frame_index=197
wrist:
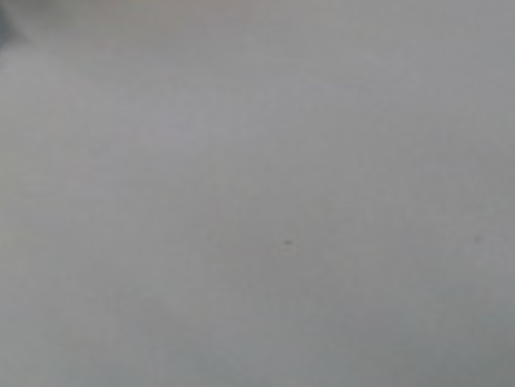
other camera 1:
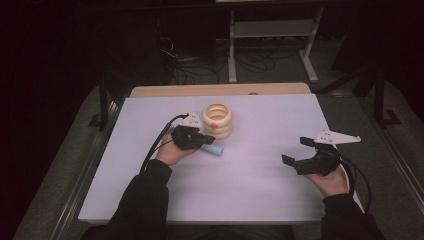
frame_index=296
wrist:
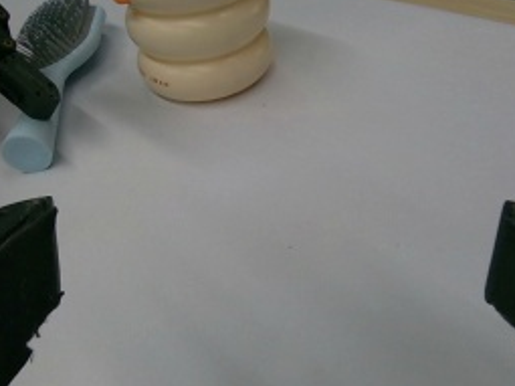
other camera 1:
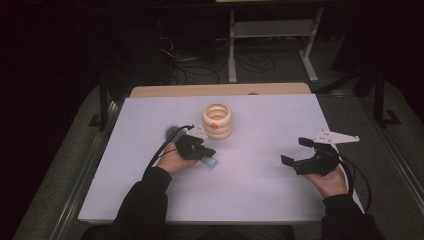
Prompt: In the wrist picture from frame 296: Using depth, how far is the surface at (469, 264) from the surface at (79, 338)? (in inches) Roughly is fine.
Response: 7

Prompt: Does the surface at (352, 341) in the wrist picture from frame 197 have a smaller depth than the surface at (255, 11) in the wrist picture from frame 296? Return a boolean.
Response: true

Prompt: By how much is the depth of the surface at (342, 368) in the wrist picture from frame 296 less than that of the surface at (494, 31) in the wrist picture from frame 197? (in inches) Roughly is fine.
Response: 4

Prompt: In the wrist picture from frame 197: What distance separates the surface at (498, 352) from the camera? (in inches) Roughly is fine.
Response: 8

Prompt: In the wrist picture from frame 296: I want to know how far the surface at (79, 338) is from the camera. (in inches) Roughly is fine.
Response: 8

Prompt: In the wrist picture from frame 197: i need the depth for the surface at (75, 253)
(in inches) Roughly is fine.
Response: 9

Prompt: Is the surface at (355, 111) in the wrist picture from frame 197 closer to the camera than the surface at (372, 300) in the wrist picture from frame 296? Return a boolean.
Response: false

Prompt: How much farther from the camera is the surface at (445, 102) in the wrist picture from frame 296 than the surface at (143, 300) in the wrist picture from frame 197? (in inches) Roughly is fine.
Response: 3

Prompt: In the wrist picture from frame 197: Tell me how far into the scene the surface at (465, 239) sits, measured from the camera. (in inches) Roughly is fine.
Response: 9

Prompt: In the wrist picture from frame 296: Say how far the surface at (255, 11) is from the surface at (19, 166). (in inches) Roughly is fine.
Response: 7

